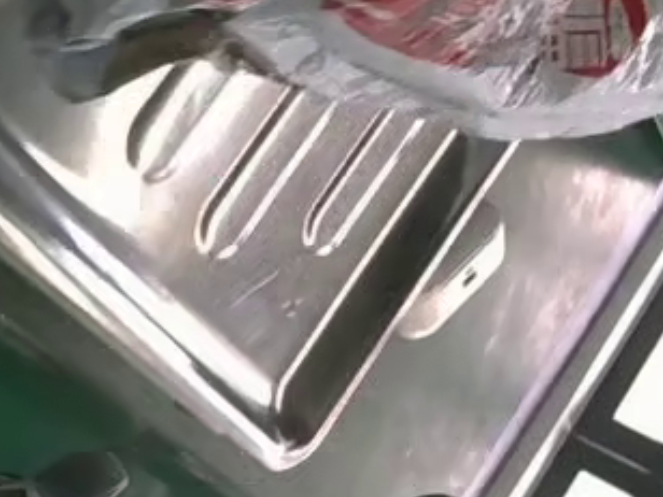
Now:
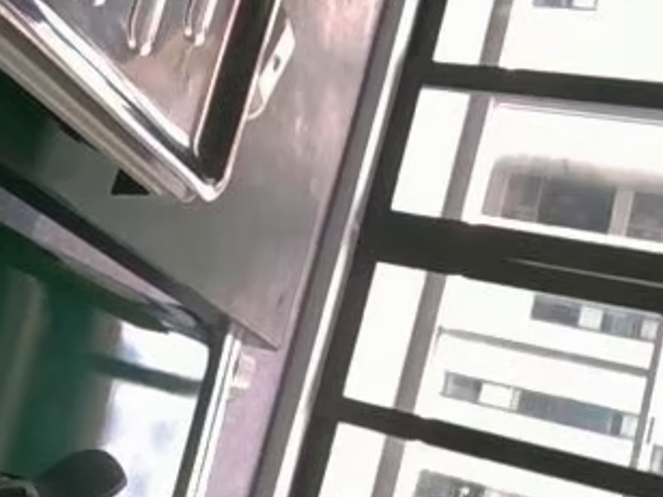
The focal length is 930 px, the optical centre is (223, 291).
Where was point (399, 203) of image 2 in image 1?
[624, 414]
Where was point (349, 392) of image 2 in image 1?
out of view
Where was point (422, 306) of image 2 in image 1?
out of view
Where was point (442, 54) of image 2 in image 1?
out of view
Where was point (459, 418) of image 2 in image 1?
out of view
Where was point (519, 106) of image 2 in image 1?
out of view
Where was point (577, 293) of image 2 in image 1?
out of view
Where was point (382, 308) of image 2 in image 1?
out of view
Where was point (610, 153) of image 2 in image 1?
out of view
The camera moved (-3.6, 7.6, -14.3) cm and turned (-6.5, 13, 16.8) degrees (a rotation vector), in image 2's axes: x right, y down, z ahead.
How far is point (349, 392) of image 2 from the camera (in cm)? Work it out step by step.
In image 1: out of view, so can't triangulate
Estimated depth ≈ 338.7 cm
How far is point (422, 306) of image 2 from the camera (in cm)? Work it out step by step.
In image 1: out of view, so can't triangulate
Estimated depth ≈ 336.8 cm
